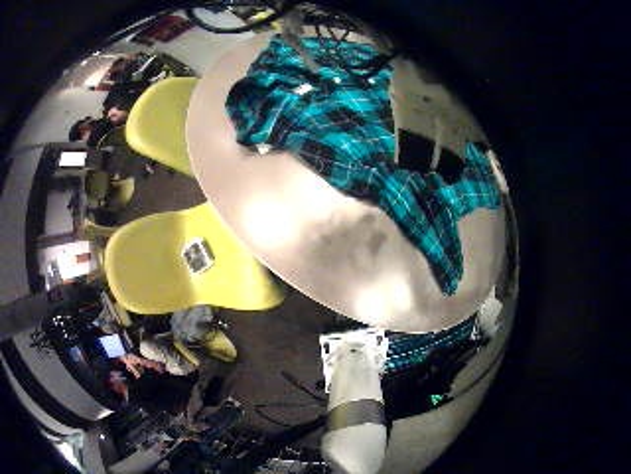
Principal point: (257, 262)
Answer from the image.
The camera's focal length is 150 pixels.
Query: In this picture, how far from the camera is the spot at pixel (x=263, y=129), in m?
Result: 0.154 m
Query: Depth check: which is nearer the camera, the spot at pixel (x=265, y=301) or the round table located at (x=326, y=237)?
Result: the round table located at (x=326, y=237)
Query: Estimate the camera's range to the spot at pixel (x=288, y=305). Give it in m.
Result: 1.042 m
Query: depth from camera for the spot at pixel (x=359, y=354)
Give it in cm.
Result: 20.7 cm
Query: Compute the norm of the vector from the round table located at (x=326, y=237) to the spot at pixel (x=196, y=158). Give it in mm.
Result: 271 mm
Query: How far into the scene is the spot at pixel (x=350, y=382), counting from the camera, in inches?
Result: 6.5 in
